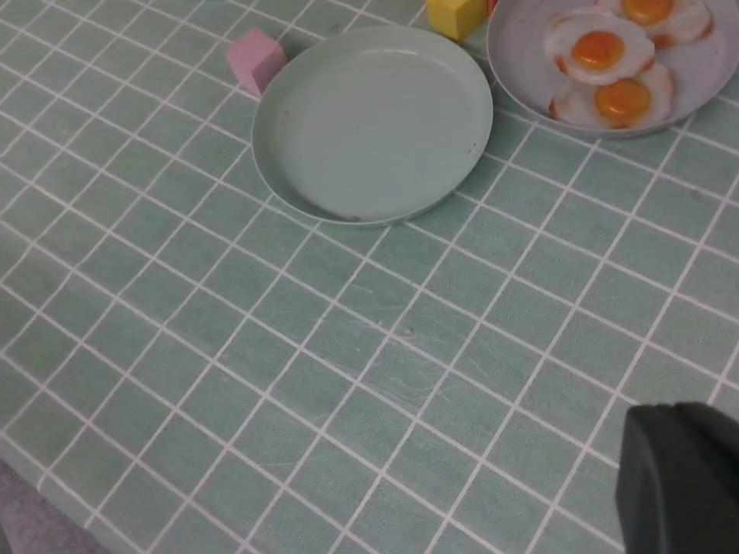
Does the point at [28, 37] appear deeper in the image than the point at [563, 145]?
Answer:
yes
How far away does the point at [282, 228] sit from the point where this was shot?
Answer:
about 53.3cm
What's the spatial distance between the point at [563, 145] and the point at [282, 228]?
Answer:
about 22.0cm
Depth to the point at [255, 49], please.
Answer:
about 57.3cm
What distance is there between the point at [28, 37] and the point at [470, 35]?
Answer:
about 42.9cm
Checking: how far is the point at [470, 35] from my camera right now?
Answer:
about 58.4cm
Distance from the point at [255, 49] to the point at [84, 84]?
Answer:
about 18.2cm
